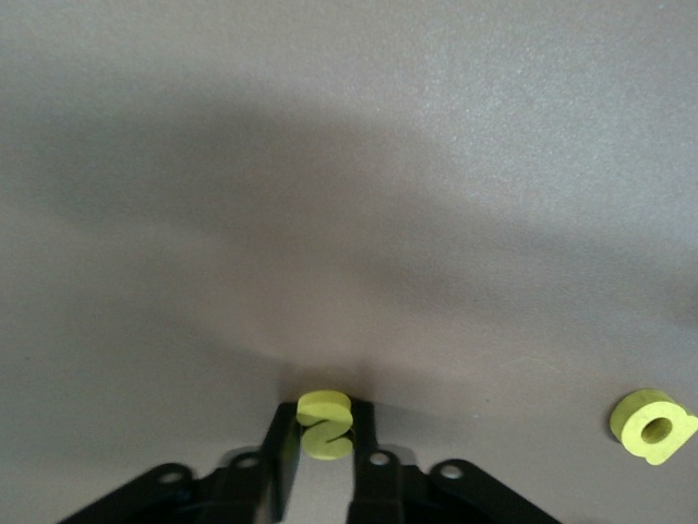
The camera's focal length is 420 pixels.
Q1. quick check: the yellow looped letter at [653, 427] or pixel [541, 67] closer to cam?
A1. Going with pixel [541, 67].

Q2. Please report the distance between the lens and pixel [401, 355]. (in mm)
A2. About 147 millimeters from the camera.

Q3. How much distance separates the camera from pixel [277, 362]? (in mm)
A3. Depth: 147 millimeters.

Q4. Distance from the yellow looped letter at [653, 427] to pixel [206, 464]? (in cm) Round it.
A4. About 17 centimeters apart.

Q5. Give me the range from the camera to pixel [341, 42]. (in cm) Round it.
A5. I'd estimate 12 centimeters.

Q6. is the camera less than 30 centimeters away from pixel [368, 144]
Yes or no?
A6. yes

